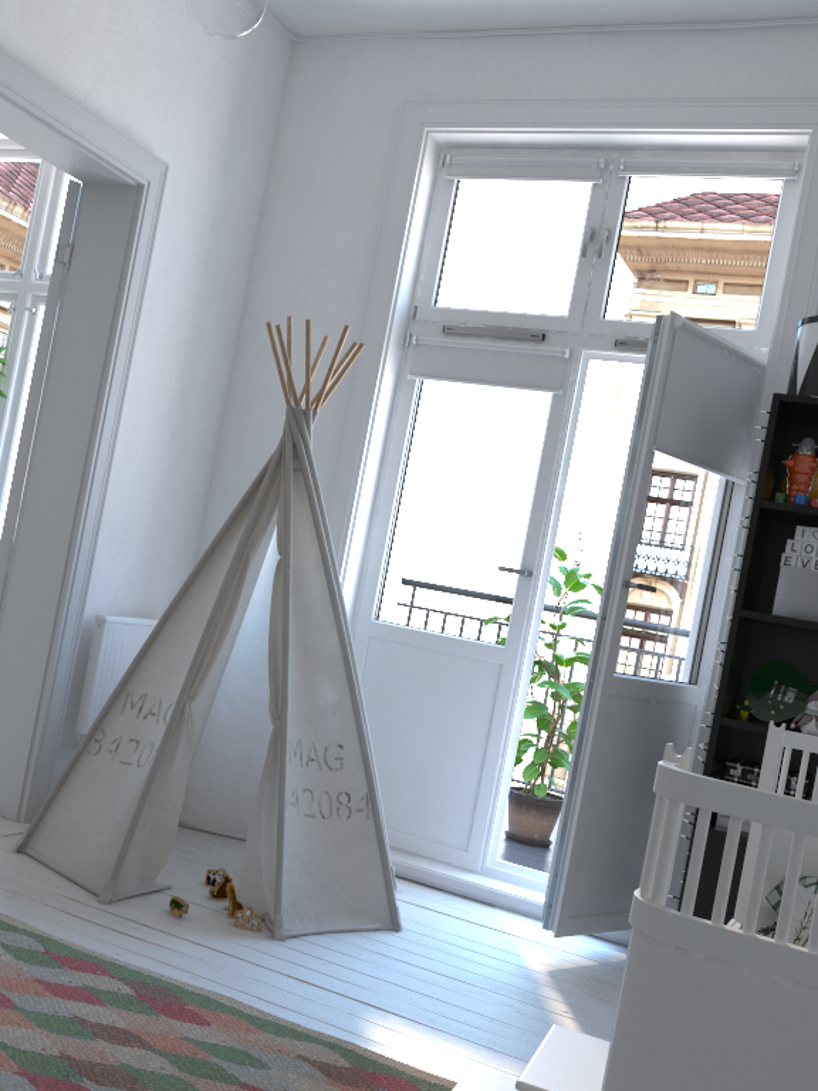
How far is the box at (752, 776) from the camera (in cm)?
356.2
